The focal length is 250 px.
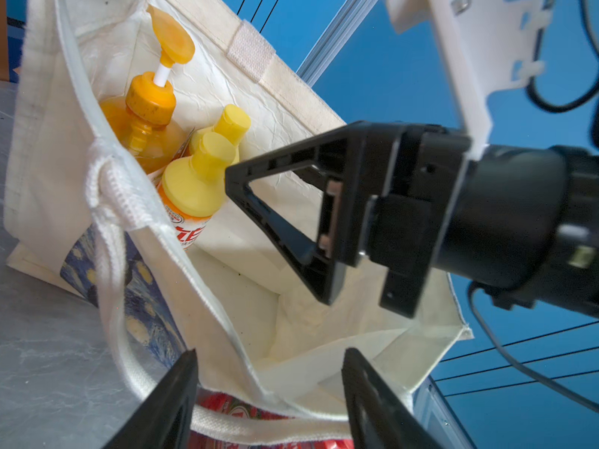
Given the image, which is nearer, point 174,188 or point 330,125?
point 174,188

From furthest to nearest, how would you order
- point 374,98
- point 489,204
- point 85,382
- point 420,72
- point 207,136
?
point 374,98, point 420,72, point 85,382, point 207,136, point 489,204

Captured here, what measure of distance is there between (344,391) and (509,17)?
5.86 inches

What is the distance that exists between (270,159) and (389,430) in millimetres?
113

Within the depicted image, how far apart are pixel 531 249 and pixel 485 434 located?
0.740 metres

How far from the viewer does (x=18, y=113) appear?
12.8 centimetres

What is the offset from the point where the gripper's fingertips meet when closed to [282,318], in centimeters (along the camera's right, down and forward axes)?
(-2.0, 10.1, 33.5)

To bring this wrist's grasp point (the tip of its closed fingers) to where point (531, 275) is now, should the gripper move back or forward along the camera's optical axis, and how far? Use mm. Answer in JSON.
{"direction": "forward", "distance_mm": 19}

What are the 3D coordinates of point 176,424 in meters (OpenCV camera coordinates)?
(-0.034, 0.051, 0.066)

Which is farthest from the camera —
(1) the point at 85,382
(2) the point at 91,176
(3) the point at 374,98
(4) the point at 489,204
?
(3) the point at 374,98

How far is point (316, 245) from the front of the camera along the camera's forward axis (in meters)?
0.130

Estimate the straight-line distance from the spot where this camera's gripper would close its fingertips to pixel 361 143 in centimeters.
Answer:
8.7

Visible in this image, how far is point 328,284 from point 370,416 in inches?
2.10

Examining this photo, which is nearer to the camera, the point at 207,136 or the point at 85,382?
the point at 207,136

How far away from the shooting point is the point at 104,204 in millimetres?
94

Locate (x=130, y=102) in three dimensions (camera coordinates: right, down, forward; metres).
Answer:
(-0.136, -0.092, 0.187)

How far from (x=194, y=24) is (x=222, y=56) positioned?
1.28 inches

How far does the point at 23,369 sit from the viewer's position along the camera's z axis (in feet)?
0.684

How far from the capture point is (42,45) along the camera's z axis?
106 mm

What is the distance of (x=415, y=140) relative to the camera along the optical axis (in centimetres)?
10.6

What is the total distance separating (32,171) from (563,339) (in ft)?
2.634

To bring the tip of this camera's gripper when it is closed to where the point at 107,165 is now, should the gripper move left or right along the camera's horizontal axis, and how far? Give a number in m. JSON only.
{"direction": "left", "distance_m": 0.065}

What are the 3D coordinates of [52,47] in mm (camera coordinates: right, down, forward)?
(-119, -80, 108)

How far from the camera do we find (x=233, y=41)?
0.229m

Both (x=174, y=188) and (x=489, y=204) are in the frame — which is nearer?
(x=489, y=204)

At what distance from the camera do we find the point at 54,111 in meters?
0.128

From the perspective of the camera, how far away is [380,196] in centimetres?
10.8
